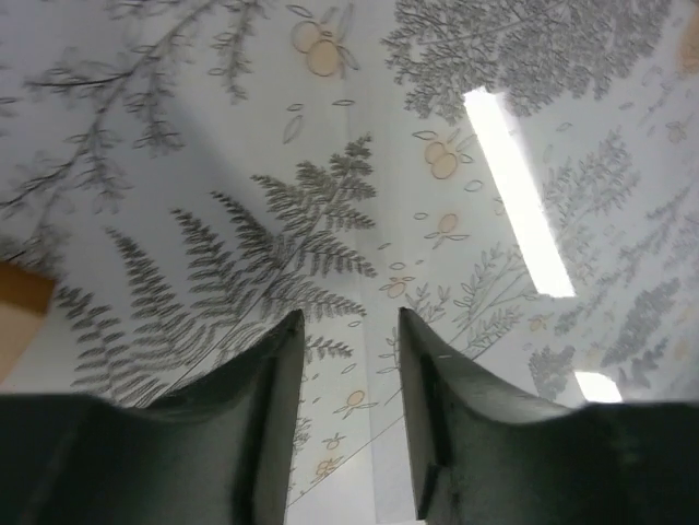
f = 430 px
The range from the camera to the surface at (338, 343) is 17 cm.
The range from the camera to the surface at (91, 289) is 12 cm.
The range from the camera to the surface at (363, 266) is 16 cm.
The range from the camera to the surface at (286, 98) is 12 cm.
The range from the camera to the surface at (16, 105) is 10 cm.
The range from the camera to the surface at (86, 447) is 3 cm.
